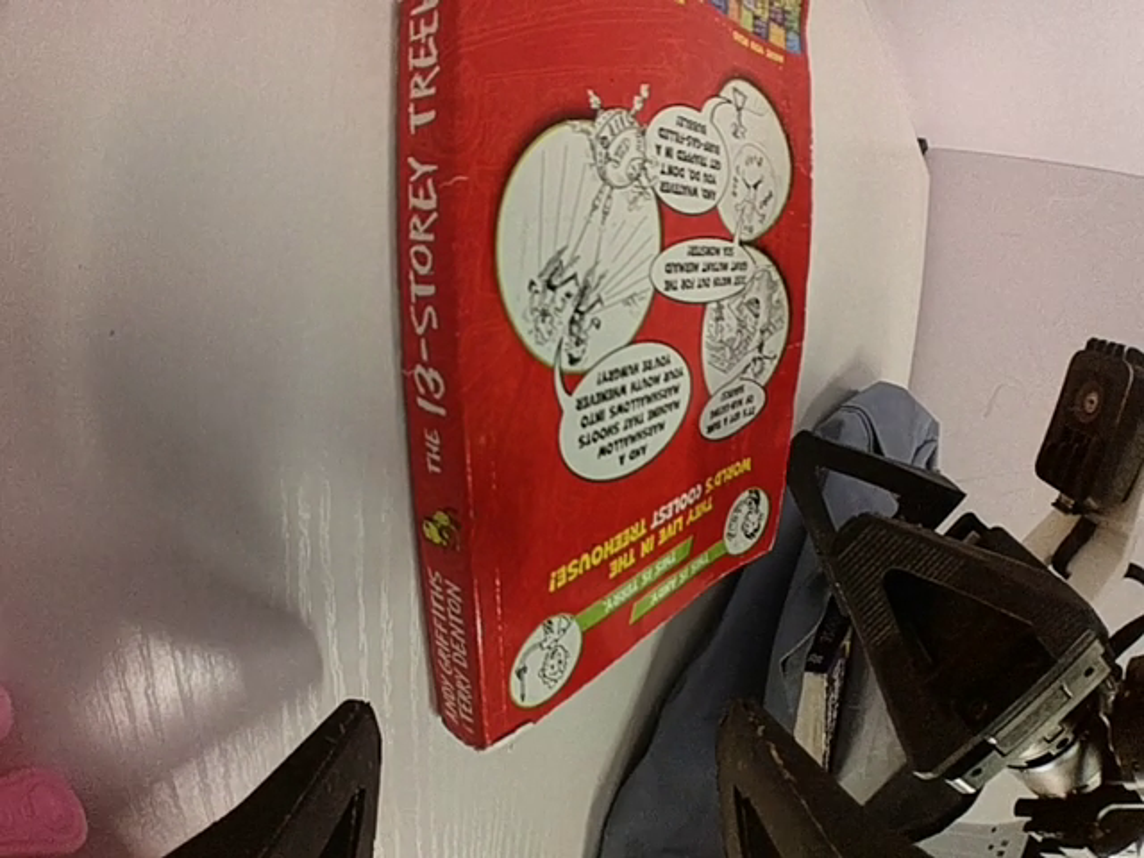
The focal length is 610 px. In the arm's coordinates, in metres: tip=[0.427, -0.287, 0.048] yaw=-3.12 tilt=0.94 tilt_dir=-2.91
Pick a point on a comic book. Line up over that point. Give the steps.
Comic book: pixel (605, 152)
Where the gripper would land: (435, 659)
Gap right in the picture ≈ 0.038 m
Gap up in the picture ≈ 0.094 m
Picture right, in the arm's axes = (cos(yaw), sin(yaw)) = (cos(-3.12), sin(-3.12)) = (-1.000, -0.022)
Picture up, in the arm's axes = (-sin(yaw), cos(yaw)) = (0.022, -1.000)
Move = gap right × picture right + gap up × picture up = 0.038 × (-1.000, -0.022) + 0.094 × (0.022, -1.000) = (-0.036, -0.095) m
Goal = tip + move = (0.427, -0.287) + (-0.036, -0.095) = (0.391, -0.382) m
Distance to move = √((-0.036)² + (-0.095)²) = 0.102 m
Lined up before moving (within 0.02 m)? 0.102 ≥ 0.02, so no
